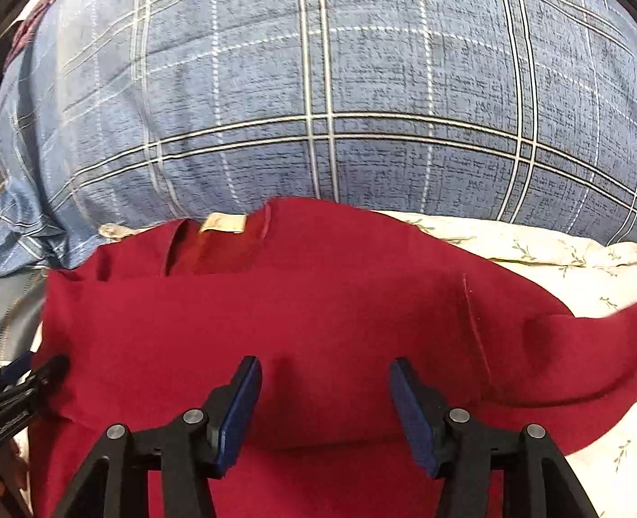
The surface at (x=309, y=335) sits 14.2 centimeters from the camera.
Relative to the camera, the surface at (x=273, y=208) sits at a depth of 21.7 centimeters.
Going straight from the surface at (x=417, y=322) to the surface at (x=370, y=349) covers 2.9 centimeters.
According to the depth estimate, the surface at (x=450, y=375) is 11.5 centimeters from the camera.
